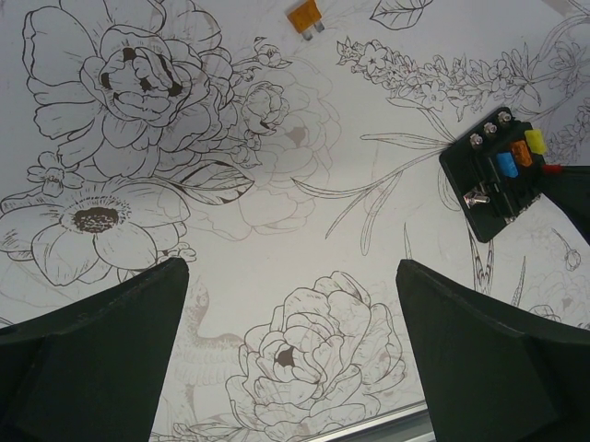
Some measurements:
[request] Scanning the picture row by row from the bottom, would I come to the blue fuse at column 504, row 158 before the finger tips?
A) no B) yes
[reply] A)
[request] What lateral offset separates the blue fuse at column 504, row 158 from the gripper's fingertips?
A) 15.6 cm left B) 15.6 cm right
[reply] B)
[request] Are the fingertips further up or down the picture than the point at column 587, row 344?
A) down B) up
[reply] B)
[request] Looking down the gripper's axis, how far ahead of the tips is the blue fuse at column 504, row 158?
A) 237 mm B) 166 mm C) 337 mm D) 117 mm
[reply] D)
